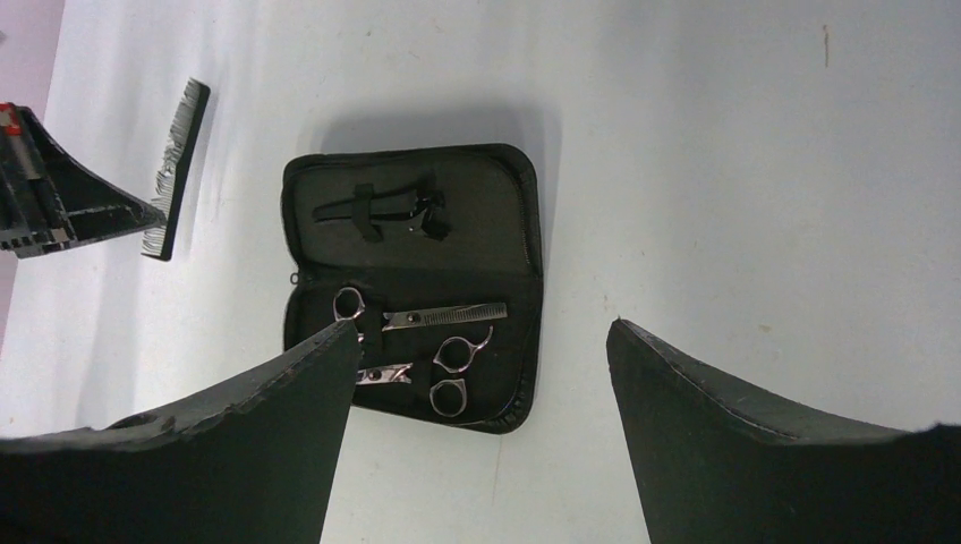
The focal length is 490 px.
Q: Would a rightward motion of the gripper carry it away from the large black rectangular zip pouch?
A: Yes.
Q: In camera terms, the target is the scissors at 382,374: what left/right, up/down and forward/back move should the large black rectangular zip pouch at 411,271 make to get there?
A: Left 0.8 inches, down 3.0 inches, back 0.2 inches.
